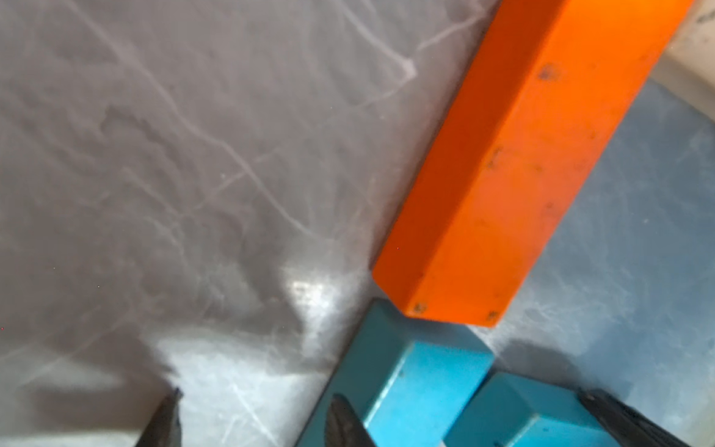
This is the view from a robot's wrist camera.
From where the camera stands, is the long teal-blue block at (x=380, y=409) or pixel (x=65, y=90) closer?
pixel (x=65, y=90)
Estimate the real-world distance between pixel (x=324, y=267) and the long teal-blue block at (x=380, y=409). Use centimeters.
3.3
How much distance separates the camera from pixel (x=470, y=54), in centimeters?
8.8
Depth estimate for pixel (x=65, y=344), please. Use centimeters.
7.1
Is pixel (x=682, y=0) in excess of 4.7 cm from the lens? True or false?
true
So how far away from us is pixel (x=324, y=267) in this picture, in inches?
3.7
